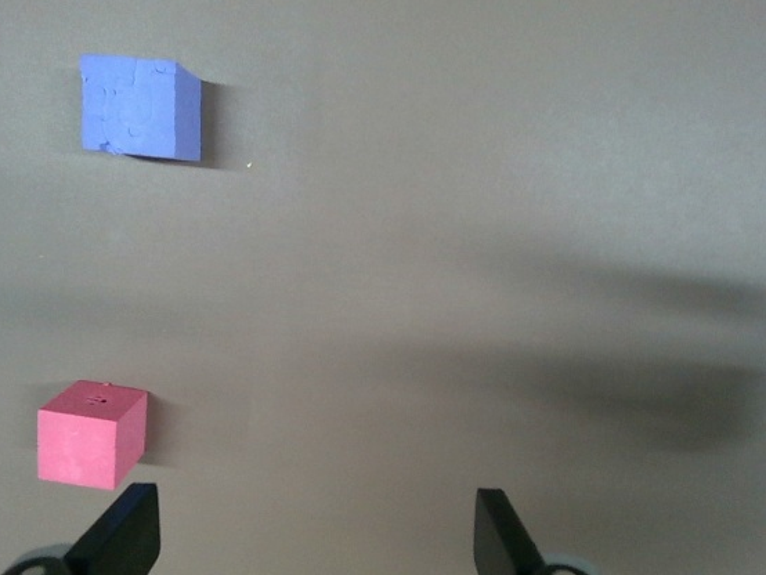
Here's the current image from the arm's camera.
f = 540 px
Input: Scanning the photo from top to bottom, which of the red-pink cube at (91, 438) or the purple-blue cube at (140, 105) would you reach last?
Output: The red-pink cube.
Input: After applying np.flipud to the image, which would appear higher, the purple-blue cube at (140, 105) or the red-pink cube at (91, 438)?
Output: The red-pink cube.
